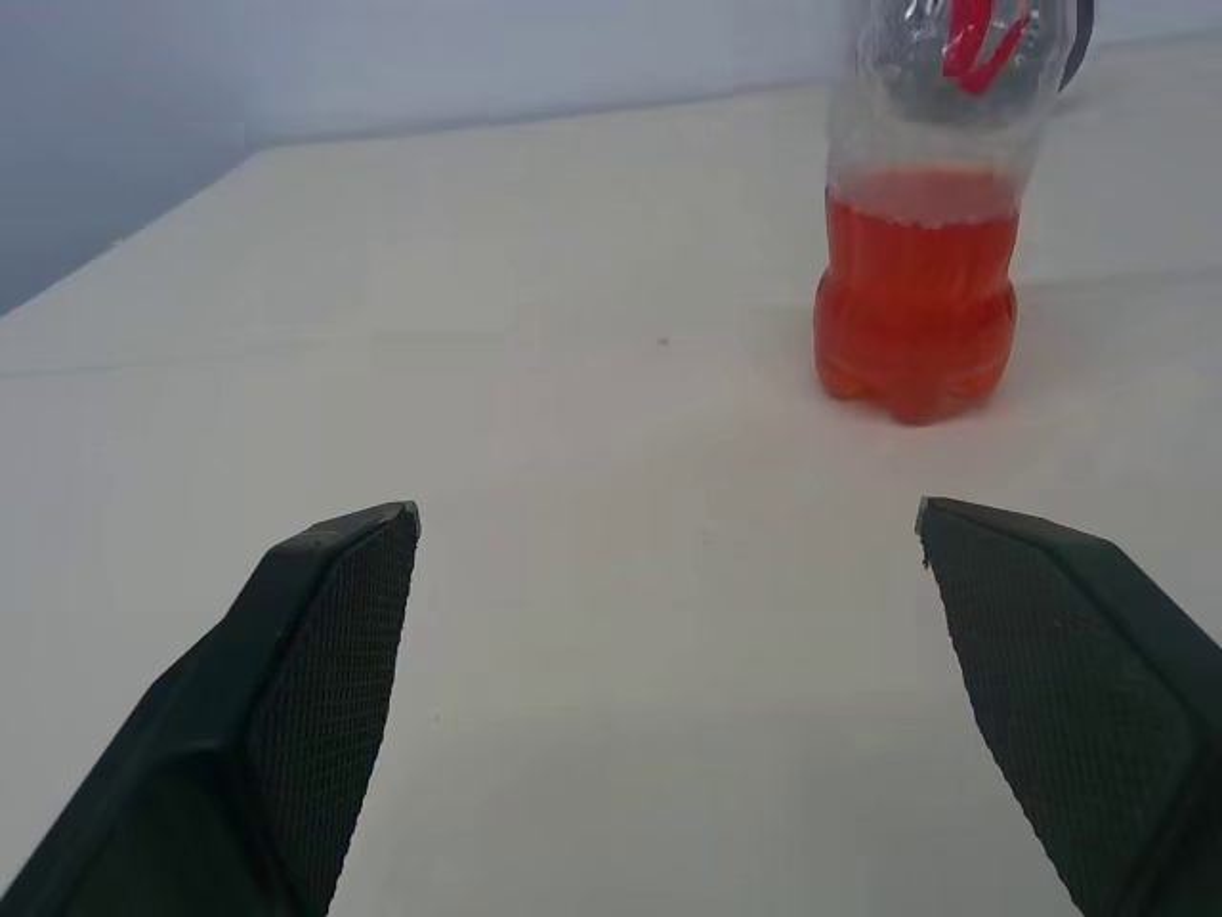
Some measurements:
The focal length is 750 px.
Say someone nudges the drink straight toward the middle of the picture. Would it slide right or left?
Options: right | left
left
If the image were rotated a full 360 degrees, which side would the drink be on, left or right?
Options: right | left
right
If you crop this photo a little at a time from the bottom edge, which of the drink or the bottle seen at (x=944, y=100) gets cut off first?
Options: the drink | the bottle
the drink
